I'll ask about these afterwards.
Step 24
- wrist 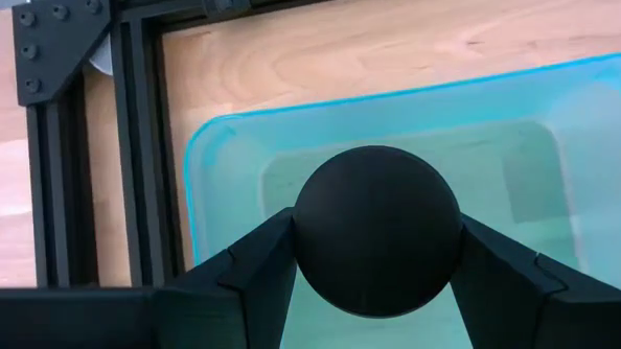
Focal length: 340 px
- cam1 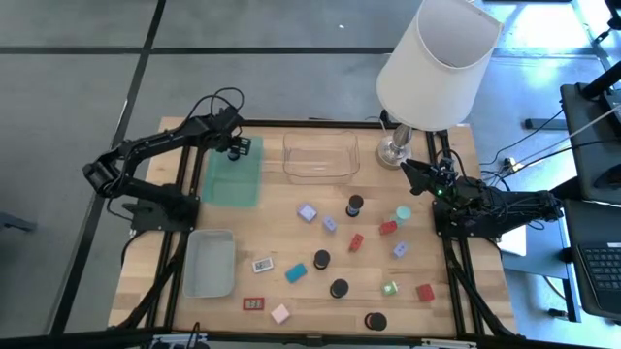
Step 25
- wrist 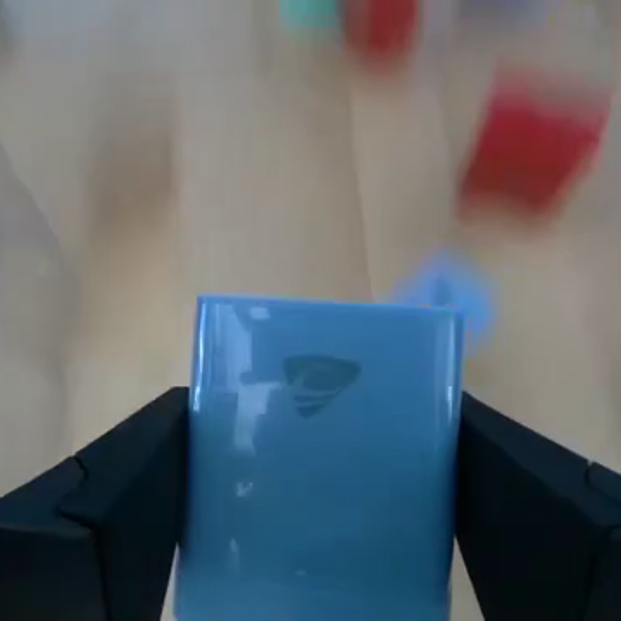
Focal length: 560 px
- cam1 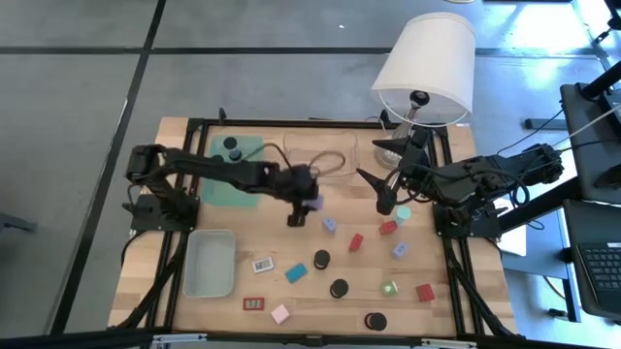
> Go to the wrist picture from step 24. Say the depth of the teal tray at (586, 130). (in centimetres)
18.4
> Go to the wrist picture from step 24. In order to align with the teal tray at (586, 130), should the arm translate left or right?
right
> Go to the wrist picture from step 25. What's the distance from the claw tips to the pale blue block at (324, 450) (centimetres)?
2.1
